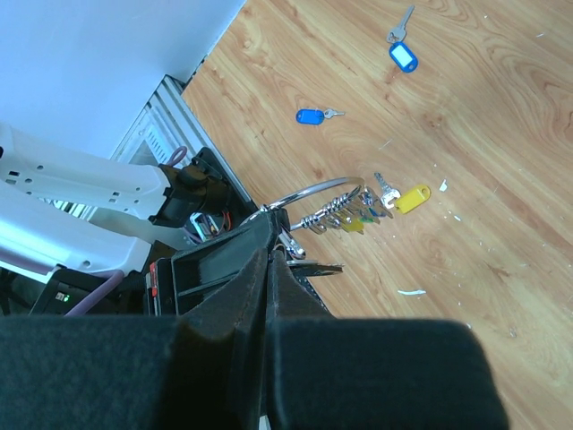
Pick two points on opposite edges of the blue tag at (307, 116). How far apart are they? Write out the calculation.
Real size ≈ 4.3 cm
Edge pixels: (296, 116), (323, 116)
Size in pixels = 323 - 296 = 27 px
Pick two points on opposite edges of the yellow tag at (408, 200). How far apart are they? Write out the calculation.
Real size ≈ 4.6 cm
Edge pixels: (397, 208), (429, 188)
Size in pixels = sqrt((429 - 397)^2 + (208 - 188)^2) = 38 px
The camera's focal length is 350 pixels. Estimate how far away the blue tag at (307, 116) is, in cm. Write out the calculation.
Distance from the camera = focal length * real size / size in pixels = 350 * 4.3 / 27 = 55.7 cm
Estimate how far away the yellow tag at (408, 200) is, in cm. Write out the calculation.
Distance from the camera = focal length * real size / size in pixels = 350 * 4.6 / 38 = 42.4 cm
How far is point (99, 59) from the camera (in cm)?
62.9
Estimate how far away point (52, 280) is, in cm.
25.1
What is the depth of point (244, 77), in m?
0.61
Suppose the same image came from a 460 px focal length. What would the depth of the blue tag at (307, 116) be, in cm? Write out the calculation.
Distance from the camera = focal length * real size / size in pixels = 460 * 4.3 / 27 = 73.3 cm
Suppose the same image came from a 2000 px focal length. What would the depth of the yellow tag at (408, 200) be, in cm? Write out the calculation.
Distance from the camera = focal length * real size / size in pixels = 2000 * 4.6 / 38 = 242.1 cm
